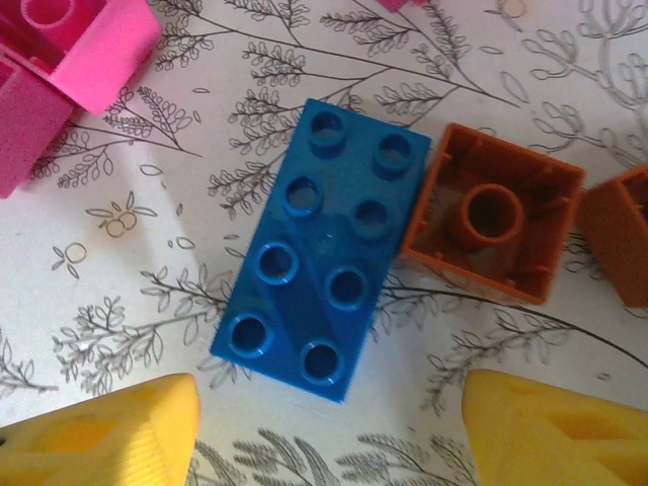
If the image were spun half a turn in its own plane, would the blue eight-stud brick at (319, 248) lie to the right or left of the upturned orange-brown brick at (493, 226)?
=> Right
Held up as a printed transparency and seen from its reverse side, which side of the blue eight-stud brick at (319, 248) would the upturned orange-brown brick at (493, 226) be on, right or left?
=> Left
